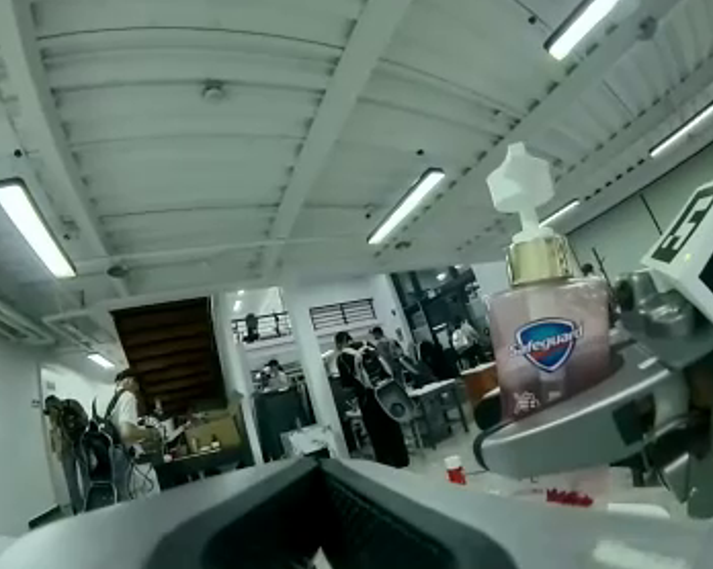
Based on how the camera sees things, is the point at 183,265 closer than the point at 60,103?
No

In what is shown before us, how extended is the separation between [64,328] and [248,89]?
11.118ft

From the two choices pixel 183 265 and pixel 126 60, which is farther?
pixel 183 265

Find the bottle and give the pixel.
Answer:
(548, 353)

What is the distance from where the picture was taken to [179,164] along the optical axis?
1846 millimetres

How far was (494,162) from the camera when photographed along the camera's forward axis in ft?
9.890

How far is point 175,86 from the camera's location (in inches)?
52.63

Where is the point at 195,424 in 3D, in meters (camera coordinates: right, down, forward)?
(-1.657, 1.471, 2.757)

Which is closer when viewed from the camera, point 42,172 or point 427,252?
point 42,172

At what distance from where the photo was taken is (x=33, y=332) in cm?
231.7

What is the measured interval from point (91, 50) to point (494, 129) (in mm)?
2950

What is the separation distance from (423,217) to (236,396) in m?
3.051

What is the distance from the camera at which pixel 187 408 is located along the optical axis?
12.904 feet

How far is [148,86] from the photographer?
1261 mm

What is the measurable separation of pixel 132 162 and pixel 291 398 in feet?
9.282

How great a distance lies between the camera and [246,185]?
90.91 inches

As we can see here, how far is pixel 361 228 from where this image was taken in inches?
141.12

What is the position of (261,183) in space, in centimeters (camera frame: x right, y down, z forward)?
(-74.9, -82.8, 235.3)
